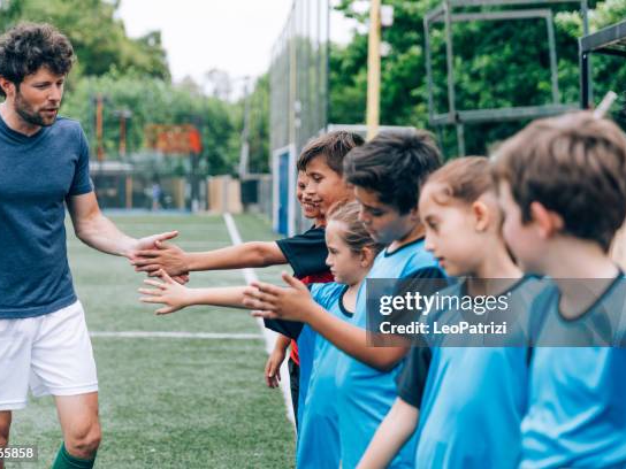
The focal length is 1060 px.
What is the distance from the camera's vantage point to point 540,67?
2402 centimetres

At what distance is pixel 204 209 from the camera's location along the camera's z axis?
50.5 m

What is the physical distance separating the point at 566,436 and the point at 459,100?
2314 cm

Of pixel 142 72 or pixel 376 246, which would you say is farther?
pixel 142 72

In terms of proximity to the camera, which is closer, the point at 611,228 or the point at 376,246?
the point at 611,228

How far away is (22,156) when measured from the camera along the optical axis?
429 cm

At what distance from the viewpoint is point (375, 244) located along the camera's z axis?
127 inches

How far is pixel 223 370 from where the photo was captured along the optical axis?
8.59 metres

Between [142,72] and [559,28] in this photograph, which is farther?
[142,72]

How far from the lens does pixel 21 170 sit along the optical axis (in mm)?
4266

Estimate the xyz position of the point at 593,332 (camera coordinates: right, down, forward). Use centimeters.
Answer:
(54, 19, 206)

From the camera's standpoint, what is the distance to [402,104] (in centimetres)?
3028

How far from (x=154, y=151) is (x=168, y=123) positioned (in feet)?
12.1

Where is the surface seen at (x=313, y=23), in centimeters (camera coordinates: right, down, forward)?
(1, -418, 2097)

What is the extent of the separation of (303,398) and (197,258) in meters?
0.75

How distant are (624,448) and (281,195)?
27151 millimetres

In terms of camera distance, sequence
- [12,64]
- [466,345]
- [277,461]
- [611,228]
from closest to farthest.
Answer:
1. [611,228]
2. [466,345]
3. [12,64]
4. [277,461]

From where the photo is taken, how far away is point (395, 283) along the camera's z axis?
111 inches

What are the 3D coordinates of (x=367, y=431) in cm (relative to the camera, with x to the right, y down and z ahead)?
(15, 55, 297)

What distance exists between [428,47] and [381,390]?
1138 centimetres

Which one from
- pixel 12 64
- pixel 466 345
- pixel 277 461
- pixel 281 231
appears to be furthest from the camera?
pixel 281 231

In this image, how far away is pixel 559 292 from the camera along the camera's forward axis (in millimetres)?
2179

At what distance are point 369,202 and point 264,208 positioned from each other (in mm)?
43872
